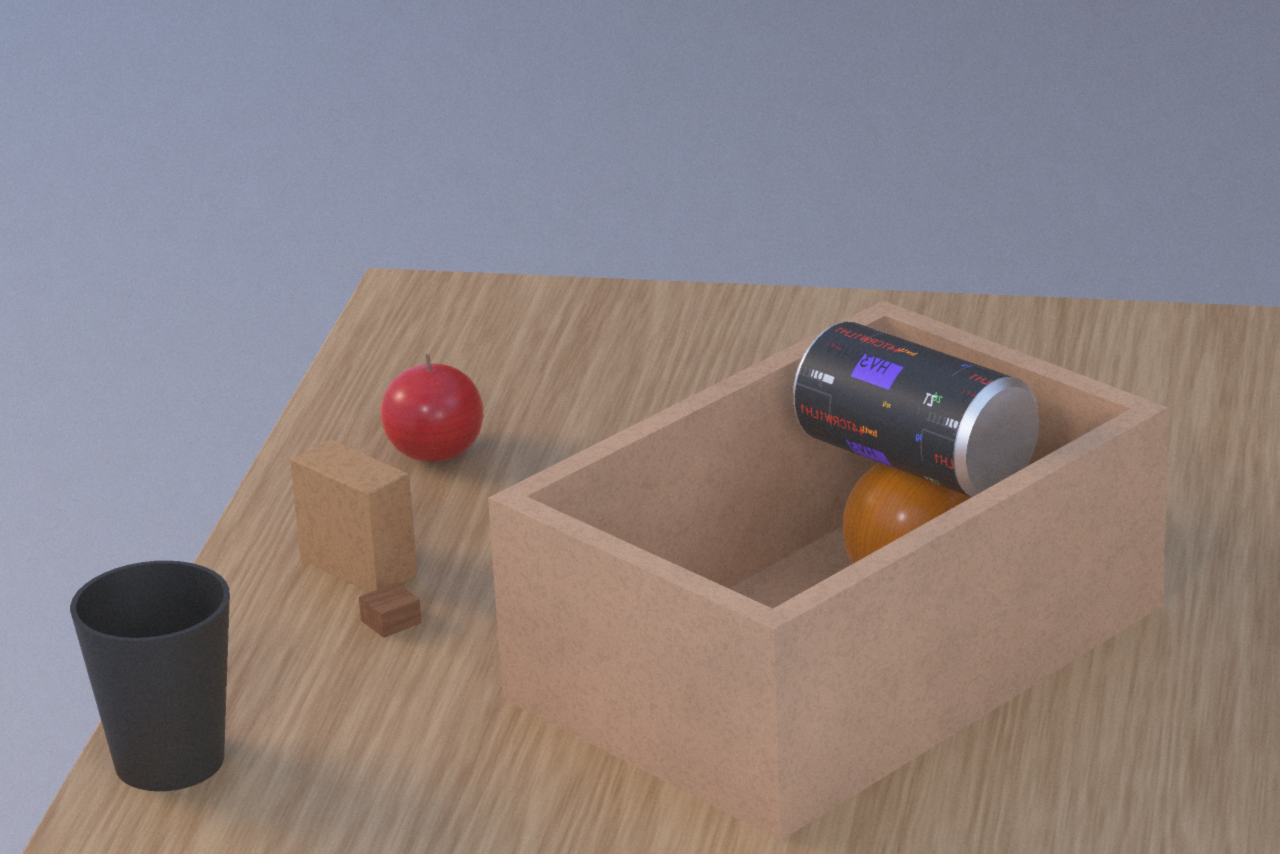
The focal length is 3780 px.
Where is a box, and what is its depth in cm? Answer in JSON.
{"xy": [354, 516], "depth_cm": 206.7}
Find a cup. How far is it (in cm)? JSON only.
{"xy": [158, 669], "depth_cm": 187.2}
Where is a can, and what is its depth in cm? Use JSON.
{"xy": [915, 408], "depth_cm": 195.7}
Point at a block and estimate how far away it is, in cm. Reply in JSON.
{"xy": [390, 610], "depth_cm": 203.7}
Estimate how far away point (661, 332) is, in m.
2.356
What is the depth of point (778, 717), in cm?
182.0
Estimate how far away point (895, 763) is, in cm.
190.1
